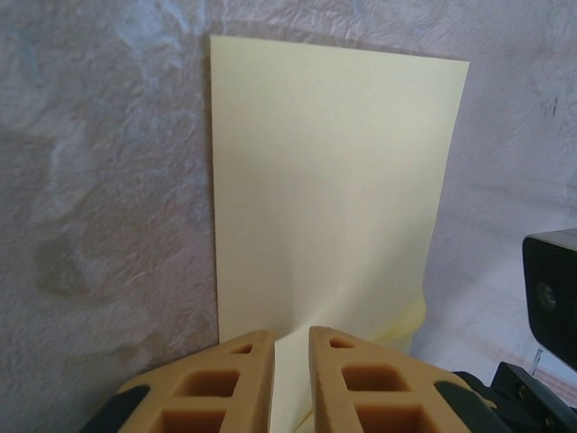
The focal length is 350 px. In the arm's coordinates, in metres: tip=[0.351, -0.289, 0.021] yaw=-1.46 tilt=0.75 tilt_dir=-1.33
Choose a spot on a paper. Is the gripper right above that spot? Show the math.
Paper: pixel (331, 137)
Where the gripper would land: (280, 337)
Gap right in the image: about 0.015 m
Gap up in the image: about 0.052 m
Image right, in the arm's axes = (cos(yaw), sin(yaw)) = (cos(-1.46), sin(-1.46)) = (0.111, -0.994)
Image up, in the arm's axes = (-sin(yaw), cos(yaw)) = (0.994, 0.111)
Move = gap right * image right + gap up * image up = 0.015 * (0.111, -0.994) + 0.052 * (0.994, 0.111) = (0.053, -0.009) m
Goal = tip + move = (0.351, -0.289) + (0.053, -0.009) = (0.404, -0.298) m
Length of the move = sqrt(0.053^2 + (-0.009)^2) = 0.054 m
Lined up (within 0.02 m)? 0.054 >= 0.02, so no
